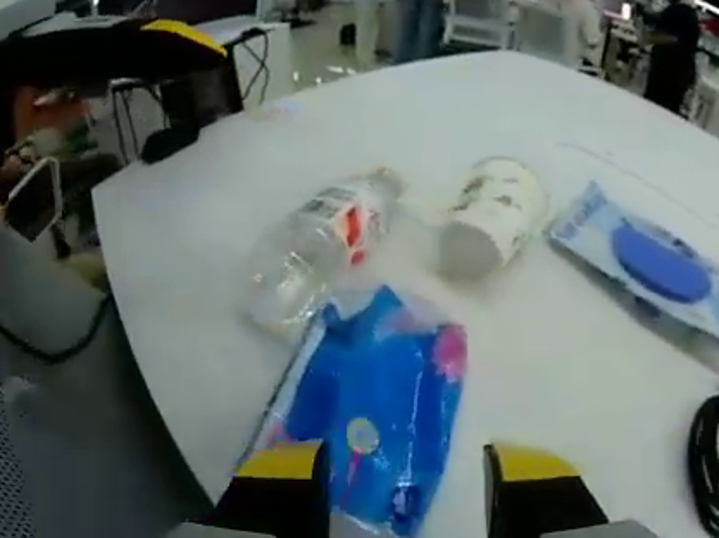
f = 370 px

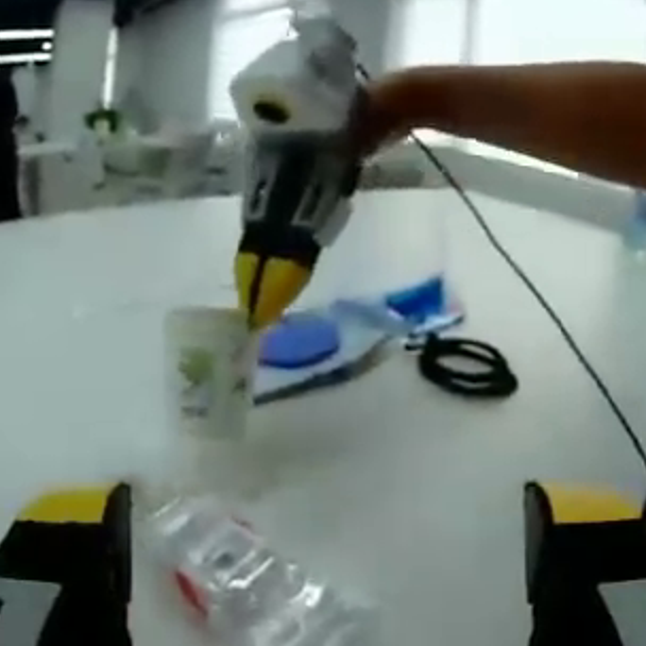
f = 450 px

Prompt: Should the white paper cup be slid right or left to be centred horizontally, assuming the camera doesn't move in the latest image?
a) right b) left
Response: a)

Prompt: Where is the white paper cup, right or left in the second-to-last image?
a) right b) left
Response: a)

